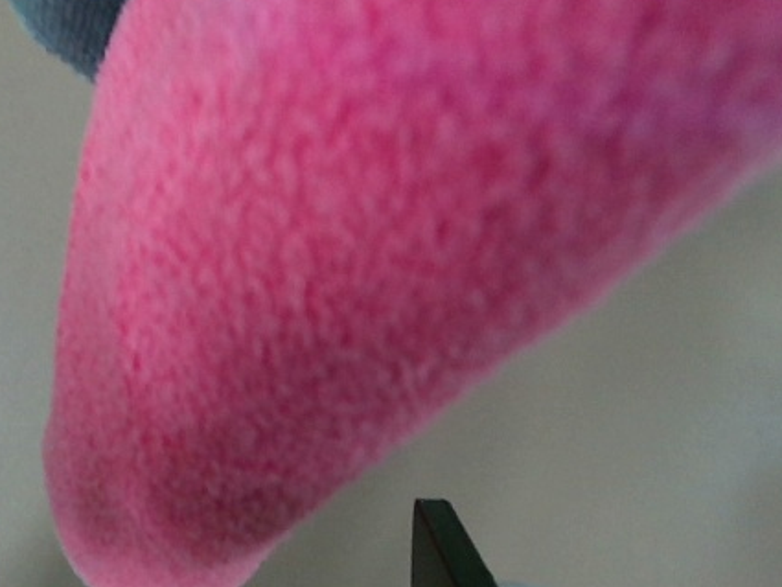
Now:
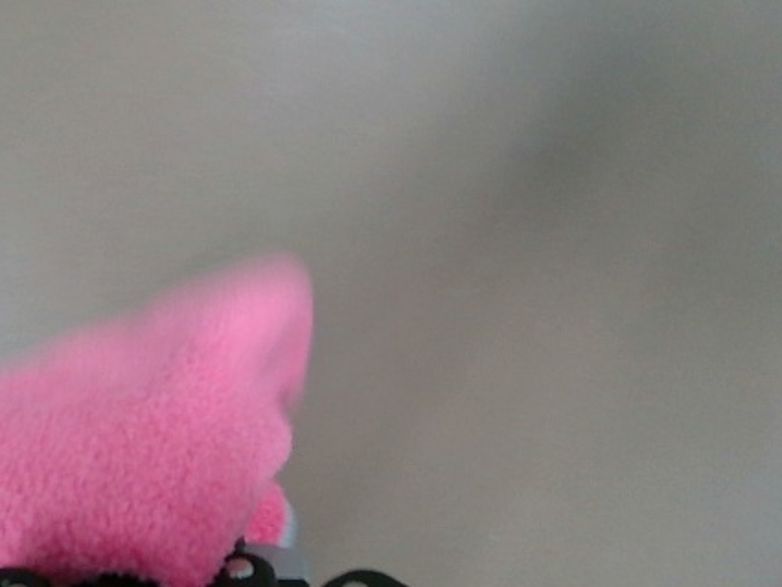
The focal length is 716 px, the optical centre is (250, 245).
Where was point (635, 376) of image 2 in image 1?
[564, 324]
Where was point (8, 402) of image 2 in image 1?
moved
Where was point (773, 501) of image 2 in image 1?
[718, 436]
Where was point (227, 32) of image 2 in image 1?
hidden
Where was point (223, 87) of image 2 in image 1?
hidden
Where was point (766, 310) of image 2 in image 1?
[700, 239]
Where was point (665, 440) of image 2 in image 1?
[600, 388]
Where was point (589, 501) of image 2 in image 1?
[522, 461]
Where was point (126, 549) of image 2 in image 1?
moved
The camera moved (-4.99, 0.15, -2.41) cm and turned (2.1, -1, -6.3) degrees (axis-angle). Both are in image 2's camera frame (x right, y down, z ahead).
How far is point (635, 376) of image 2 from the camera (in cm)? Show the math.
In image 1: (564, 324)
Lens distortion: small
With the camera's turn undone = (564, 324) rotated by (-2.1, 1, 6.3) degrees = (569, 387)
Shift in x = 569 - 635 = -66 px
Pixels from centre = 569 - 250 = 319 px
Depth = (focal length * move right - pixels from centre * move ahead) / shift = (716 * (-4.99) - 319 * (-2.41)) / (-66) = (-3572.84 - (-768.79)) / (-66) = -2804.05 / (-66) = 42.5 cm
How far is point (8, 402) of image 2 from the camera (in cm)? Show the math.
In image 1: it moved, so can't triangulate
Depth: about 14.9 cm
